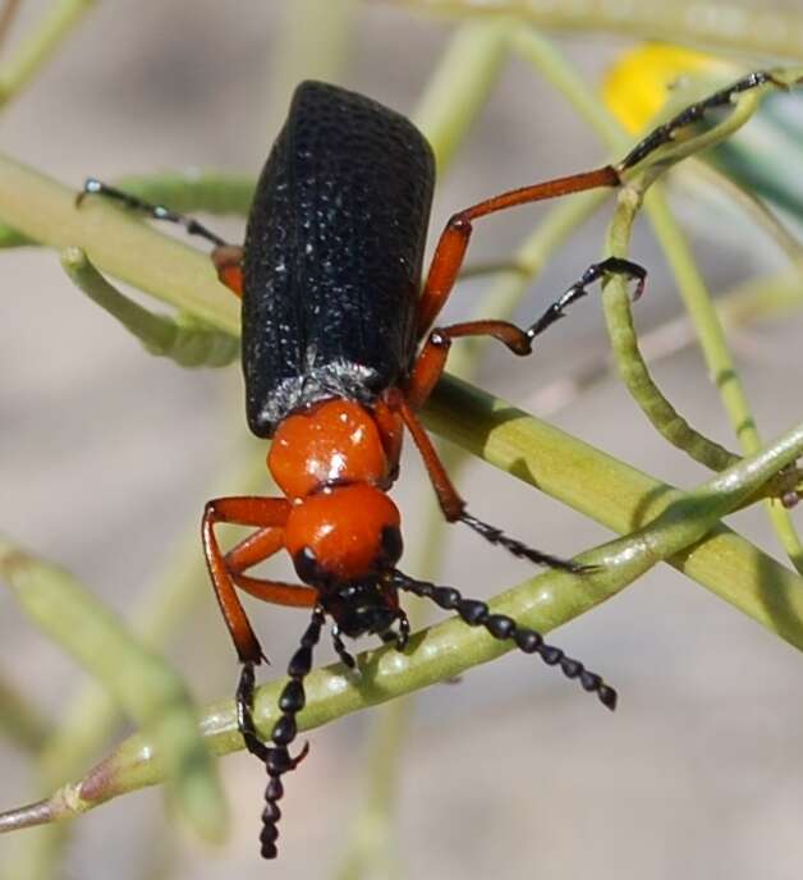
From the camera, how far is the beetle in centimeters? 11.6 centimeters
